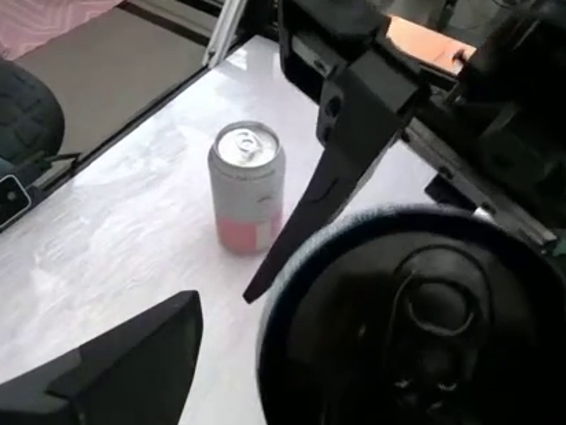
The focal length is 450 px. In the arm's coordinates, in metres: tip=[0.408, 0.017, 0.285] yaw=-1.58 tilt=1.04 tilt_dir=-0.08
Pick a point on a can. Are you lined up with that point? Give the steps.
Can: pixel (247, 157)
Spot straight below the gripper: (354, 318)
Gap right in the picture ~ -0.043 m
Gap up in the picture ~ 0.228 m
Picture right, in the arm's axes = (cos(yaw), sin(yaw)) = (cos(-1.58), sin(-1.58)) = (-0.009, -1.000)
Picture up, in the arm's axes = (-sin(yaw), cos(yaw)) = (1.000, -0.009)
Move = gap right * picture right + gap up * picture up = -0.043 * (-0.009, -1.000) + 0.228 * (1.000, -0.009) = (0.228, 0.041) m
New position = tip + move = (0.408, 0.017) + (0.228, 0.041) = (0.636, 0.058) m
Length of the move = sqrt(0.228**2 + 0.041**2) = 0.232 m
Lined up (within 0.02 m)? 0.232 >= 0.02, so no
